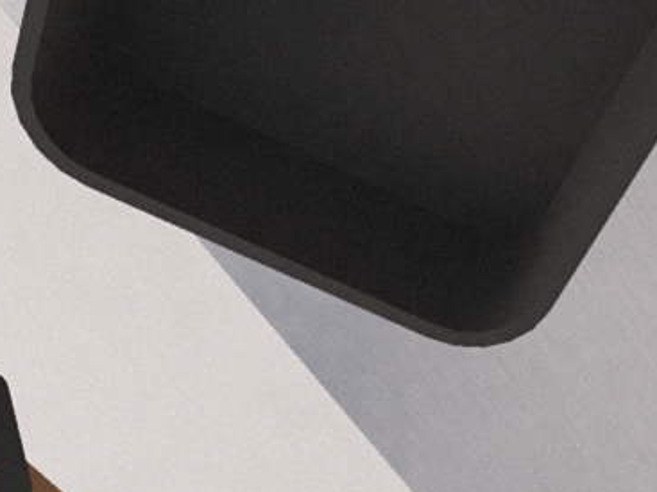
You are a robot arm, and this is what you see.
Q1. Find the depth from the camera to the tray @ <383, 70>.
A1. roughly 25.5 cm

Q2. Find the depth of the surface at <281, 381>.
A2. roughly 31.8 cm

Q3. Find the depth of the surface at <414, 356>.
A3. roughly 29.9 cm

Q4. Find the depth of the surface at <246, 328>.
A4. roughly 31.1 cm

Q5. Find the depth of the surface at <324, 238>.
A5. roughly 25.0 cm

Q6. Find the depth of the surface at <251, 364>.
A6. roughly 31.7 cm

